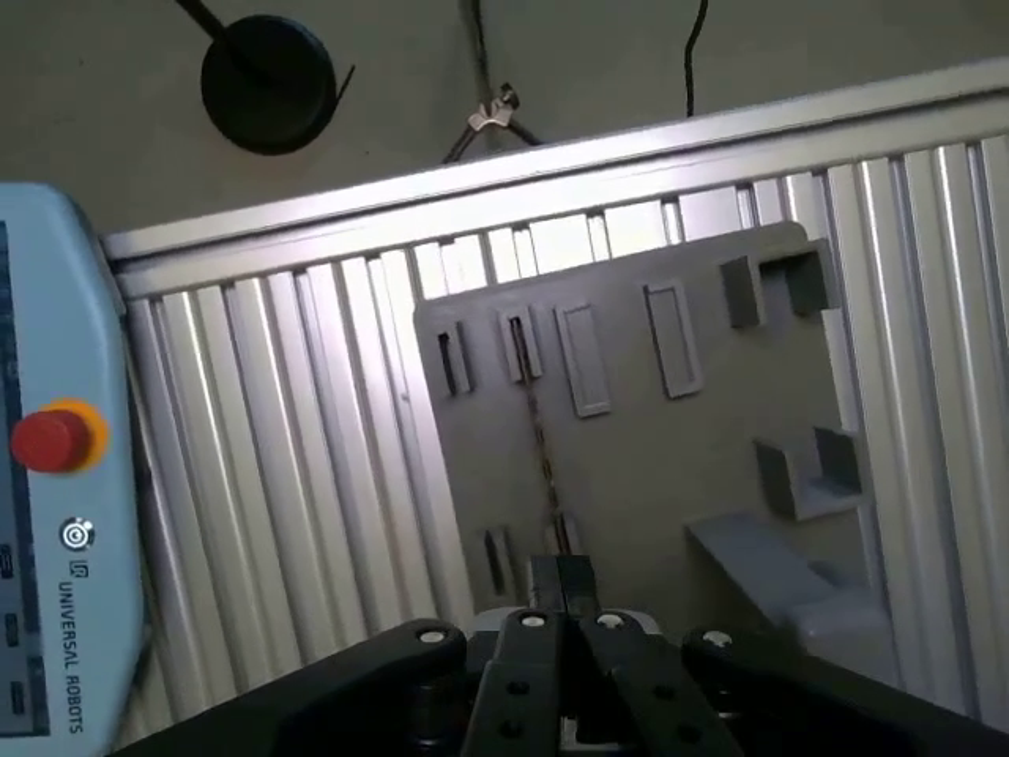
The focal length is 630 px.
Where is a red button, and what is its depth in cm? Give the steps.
Position in the image: (51, 440)
Opposite edges: (51, 410), (51, 472)
Apparent span = 472 - 410 = 62 px
Physical span ≈ 2.8 cm
Distance = focal length · physical span / apparent span = 630 · 2.8 / 62 = 28.5 cm
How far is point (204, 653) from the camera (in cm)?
34.3
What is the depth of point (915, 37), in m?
1.061
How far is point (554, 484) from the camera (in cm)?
32.5
